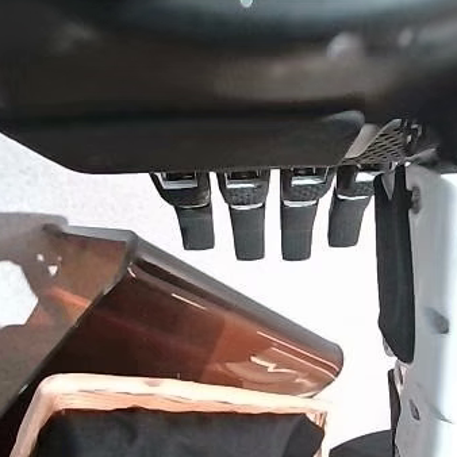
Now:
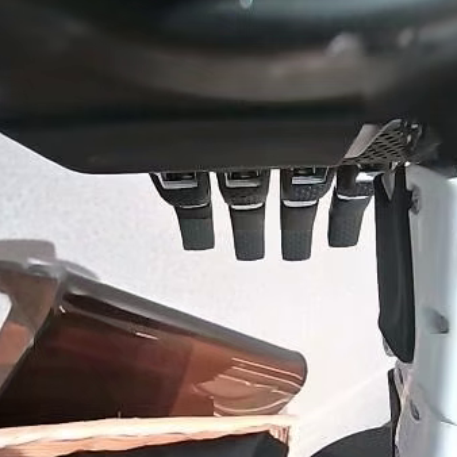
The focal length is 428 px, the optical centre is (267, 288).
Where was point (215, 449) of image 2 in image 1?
[256, 424]
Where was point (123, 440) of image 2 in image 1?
[177, 401]
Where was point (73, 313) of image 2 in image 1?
[138, 275]
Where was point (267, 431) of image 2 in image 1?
[304, 414]
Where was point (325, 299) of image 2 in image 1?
[351, 299]
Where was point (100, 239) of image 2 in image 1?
[145, 215]
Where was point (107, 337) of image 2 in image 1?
[165, 303]
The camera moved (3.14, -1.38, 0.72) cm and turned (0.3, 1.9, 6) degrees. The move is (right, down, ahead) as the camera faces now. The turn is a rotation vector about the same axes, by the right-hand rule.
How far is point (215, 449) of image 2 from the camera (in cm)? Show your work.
In image 1: (256, 424)
Lens distortion: small
Without the rotation = (256, 424) rotated by (-0.3, -1.9, -6) degrees = (256, 428)
Disparity in x = 256 − 215 = 41 px
Pixels from centre = 256 − 267 = -11 px
Depth = (focal length × move right − pixels from centre × move ahead) / disparity = (428 × 3.14 − (-11) × 0.72) / 41 = (1343.92 − (-7.92)) / 41 = 1351.84 / 41 = 33.0 cm
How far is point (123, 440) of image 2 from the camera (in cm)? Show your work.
In image 1: (177, 401)
Lens distortion: small
Without the rotation = (177, 401) rotated by (-0.3, -1.9, -6) degrees = (175, 414)
Disparity in x = 175 − 123 = 52 px
Pixels from centre = 175 − 267 = -92 px
Depth = (focal length × move right − pixels from centre × move ahead) / disparity = (428 × 3.14 − (-92) × 0.72) / 52 = (1343.92 − (-66.24)) / 52 = 1410.16 / 52 = 27.1 cm
